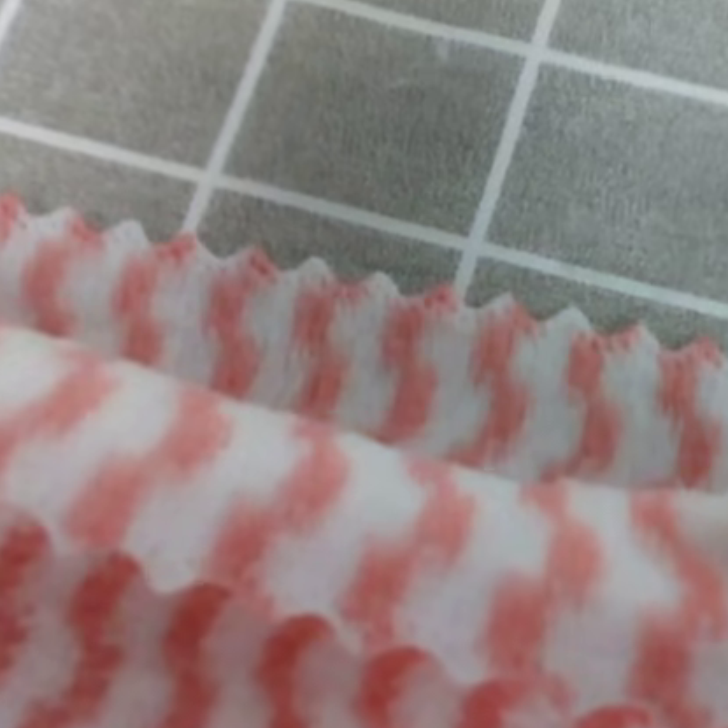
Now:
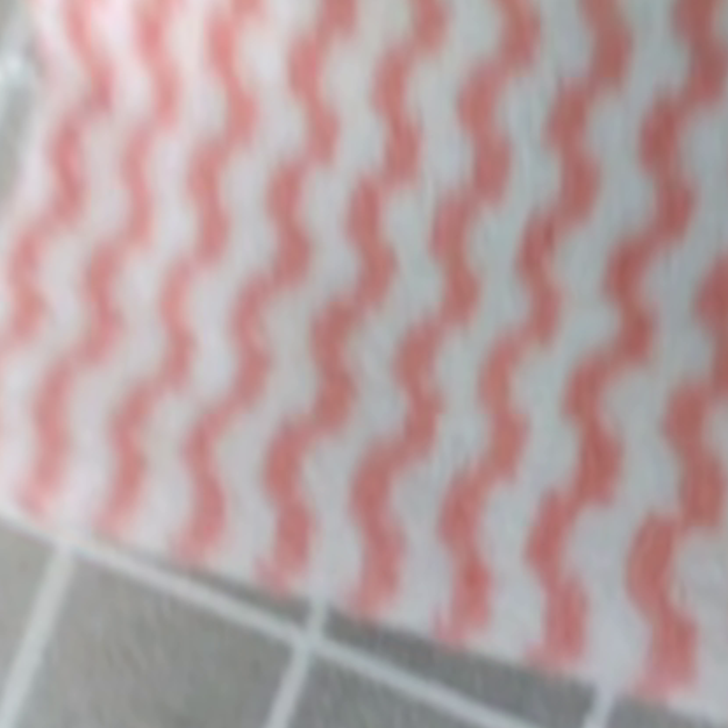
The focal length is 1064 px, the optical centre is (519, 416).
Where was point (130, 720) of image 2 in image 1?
out of view
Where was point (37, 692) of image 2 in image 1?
out of view
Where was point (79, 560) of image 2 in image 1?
out of view
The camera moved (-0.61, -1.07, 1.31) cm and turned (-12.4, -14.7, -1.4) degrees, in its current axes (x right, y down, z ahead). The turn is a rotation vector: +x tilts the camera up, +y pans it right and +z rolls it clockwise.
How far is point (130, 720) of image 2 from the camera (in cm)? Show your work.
In image 1: out of view, so can't triangulate
Depth by eye ≈ 17.2 cm
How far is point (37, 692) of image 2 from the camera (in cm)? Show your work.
In image 1: out of view, so can't triangulate
Depth by eye ≈ 17.8 cm
